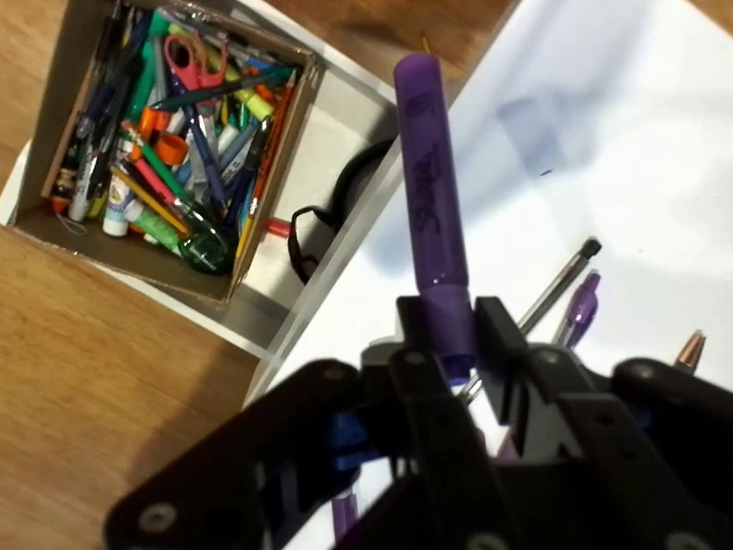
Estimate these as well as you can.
Please compute the straight-line distance between the point at (560,102) and the point at (645,147).
a. 2.4cm
b. 5.3cm
b.
Please tell me the depth of the point at (100,43) as seen from the camera.
a. 49.9cm
b. 15.3cm
c. 27.6cm
d. 8.5cm
a.
Which is the more faraway one, the point at (109,96) or the point at (645,147)?
a. the point at (645,147)
b. the point at (109,96)
b.
I'm checking: the point at (560,102) further than 19cm from the camera?
a. No
b. Yes
b.
Between the point at (259,121) and the point at (724,81), which is nearer the lens?
a. the point at (259,121)
b. the point at (724,81)
b.
In three-dimensional space, how far apart are the point at (724,81) and the point at (100,43)?
a. 208.5cm
b. 100.3cm
c. 48.3cm
d. 433.3cm
c.
Camera-to-point at (133,206) range?
a. 53.1cm
b. 110.0cm
c. 76.4cm
a.
